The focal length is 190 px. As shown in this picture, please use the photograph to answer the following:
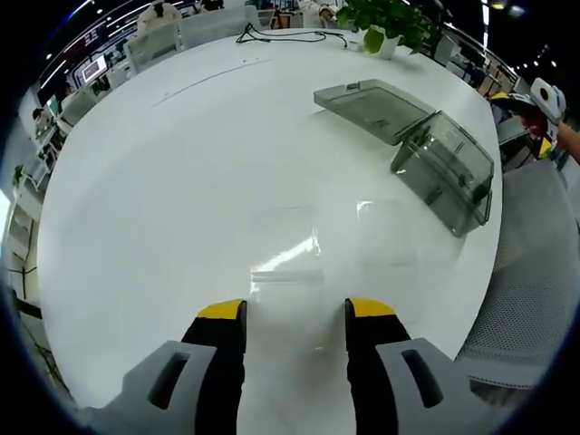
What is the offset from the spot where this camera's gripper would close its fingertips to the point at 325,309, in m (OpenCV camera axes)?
(0.019, 0.007, 0.007)

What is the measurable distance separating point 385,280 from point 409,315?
0.039m

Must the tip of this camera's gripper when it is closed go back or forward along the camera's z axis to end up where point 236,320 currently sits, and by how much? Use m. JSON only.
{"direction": "back", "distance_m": 0.034}

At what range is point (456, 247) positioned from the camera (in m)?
0.144

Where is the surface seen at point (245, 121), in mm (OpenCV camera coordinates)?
(-60, -117, 211)

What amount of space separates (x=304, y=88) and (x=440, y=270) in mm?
311

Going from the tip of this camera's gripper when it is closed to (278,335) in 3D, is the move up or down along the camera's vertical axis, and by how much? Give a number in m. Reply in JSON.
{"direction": "down", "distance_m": 0.024}

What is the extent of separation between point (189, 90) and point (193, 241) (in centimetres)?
31.9

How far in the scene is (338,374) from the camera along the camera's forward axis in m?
0.099

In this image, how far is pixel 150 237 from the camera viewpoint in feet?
0.457

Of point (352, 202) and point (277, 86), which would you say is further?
point (277, 86)

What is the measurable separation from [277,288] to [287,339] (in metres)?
0.038

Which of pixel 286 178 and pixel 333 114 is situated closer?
pixel 286 178

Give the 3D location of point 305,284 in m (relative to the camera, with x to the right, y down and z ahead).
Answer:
(0.009, 0.048, 0.130)

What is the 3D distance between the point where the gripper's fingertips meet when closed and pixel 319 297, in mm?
18

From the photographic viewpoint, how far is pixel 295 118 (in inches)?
8.49

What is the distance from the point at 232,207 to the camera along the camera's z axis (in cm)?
15.6

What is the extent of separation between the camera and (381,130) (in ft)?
0.527

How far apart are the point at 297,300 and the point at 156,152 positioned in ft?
0.775

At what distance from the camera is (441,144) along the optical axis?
0.219 metres

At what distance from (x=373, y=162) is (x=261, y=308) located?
0.577 feet

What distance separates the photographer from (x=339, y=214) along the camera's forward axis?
0.157 m

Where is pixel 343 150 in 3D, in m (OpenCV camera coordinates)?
(0.054, -0.070, 0.192)

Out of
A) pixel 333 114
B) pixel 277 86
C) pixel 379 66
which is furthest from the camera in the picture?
pixel 379 66

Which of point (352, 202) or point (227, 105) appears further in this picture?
point (227, 105)

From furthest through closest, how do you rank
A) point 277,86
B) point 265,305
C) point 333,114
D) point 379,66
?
point 379,66 > point 277,86 > point 333,114 > point 265,305

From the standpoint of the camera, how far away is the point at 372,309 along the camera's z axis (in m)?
0.086
